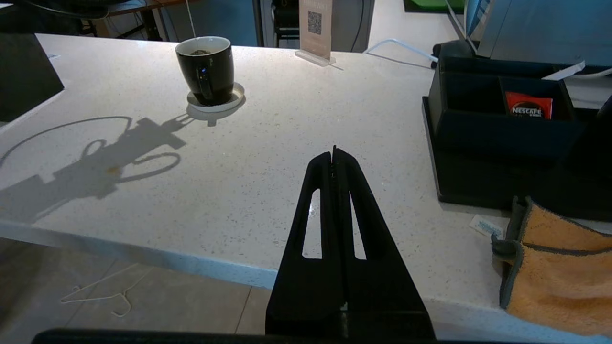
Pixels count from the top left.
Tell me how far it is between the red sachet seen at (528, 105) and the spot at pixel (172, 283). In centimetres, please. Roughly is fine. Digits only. 128
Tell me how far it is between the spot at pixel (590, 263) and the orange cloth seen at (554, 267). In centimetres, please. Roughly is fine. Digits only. 5
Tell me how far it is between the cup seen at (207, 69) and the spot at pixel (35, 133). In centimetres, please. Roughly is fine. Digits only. 28
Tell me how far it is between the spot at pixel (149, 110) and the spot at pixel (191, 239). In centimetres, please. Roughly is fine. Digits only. 30
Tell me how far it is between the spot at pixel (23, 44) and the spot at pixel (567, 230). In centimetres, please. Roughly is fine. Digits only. 85
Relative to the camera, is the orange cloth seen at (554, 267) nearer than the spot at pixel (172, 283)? yes
